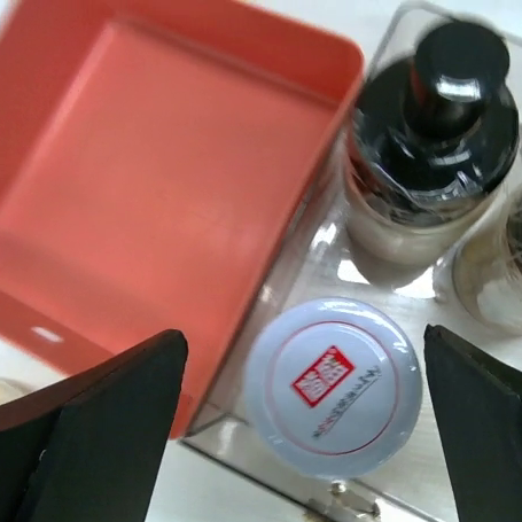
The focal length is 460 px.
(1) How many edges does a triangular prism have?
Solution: A triangular prism has nine edges.
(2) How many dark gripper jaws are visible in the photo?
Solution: Two jaws
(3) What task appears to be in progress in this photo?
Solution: The gripper appears to be positioned to grasp the white-lidded container between its jaws.
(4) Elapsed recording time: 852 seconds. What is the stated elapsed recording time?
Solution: The stated elapsed recording time is 852 seconds.
(5) Need depth of the short white-lidded jar near <332, 384> from the camera. Tell me briefly.
Solution: Somewhere near 6.0 in.
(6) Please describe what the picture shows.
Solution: The picture shows a red rectangular tray beside a clear tray holding a white-lidded container and black-topped bottles, with two dark gripper jaws in the foreground.
